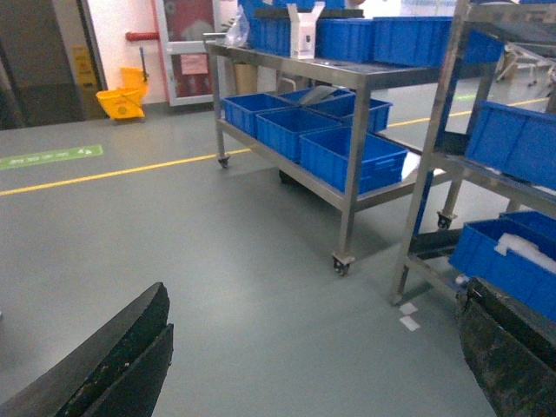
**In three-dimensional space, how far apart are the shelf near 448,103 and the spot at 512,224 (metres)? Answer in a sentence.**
Taking depth into account, the shelf near 448,103 and the spot at 512,224 are 0.58 metres apart.

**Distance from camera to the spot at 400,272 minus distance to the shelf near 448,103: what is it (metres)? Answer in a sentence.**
The camera's distance to the spot at 400,272 is greater than its distance to the shelf near 448,103 by 0.33 metres.

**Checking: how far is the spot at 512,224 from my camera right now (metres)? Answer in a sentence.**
From where the picture was taken, the spot at 512,224 is about 1.32 metres away.

